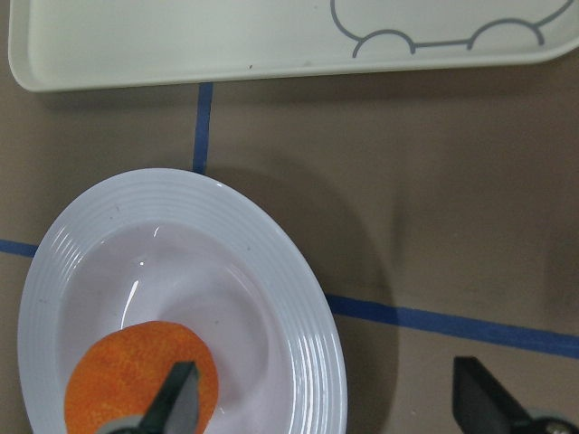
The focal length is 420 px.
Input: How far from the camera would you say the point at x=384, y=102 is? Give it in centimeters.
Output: 21 centimeters.
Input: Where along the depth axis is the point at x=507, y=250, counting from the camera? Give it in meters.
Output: 0.19 meters.
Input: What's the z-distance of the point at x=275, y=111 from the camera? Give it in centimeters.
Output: 24 centimeters.
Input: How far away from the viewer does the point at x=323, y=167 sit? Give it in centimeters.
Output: 23 centimeters.
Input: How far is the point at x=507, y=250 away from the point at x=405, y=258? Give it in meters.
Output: 0.05 meters.
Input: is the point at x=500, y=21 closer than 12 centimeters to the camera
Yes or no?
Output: No.
